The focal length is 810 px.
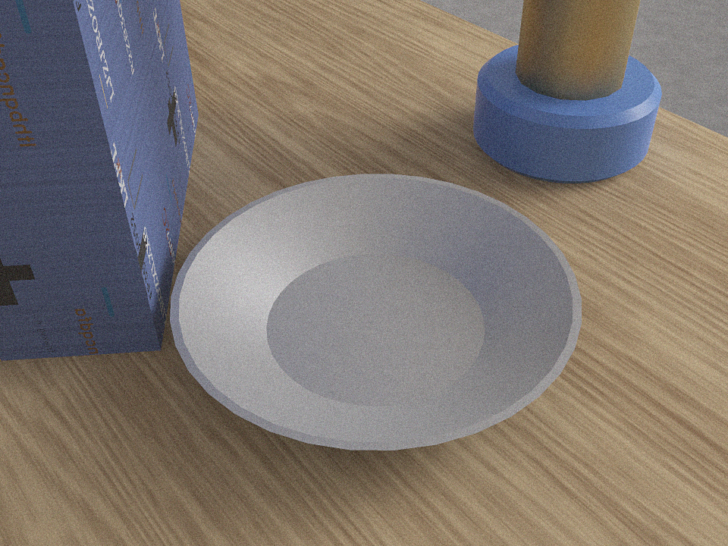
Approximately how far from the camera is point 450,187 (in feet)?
1.090

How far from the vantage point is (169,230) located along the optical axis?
1.061 ft

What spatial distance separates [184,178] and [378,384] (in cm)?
15.0

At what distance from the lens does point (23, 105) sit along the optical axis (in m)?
0.227

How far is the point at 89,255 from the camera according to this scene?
0.263m

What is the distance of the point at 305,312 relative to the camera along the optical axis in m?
0.302

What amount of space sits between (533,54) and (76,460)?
25.0cm

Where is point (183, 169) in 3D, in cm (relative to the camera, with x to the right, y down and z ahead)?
(-8.2, -4.7, 36.5)

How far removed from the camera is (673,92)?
2.288 metres

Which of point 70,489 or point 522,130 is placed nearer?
point 70,489

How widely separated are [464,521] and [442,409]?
3.5 centimetres

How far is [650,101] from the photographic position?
0.361 meters

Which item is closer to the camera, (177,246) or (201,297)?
(201,297)

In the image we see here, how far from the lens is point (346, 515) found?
0.241 m

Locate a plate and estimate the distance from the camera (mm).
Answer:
(375, 312), 302 mm

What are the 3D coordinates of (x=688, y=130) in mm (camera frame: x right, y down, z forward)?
(163, -72, 407)

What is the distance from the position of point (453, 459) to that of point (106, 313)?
0.128 meters

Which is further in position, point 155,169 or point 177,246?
point 177,246
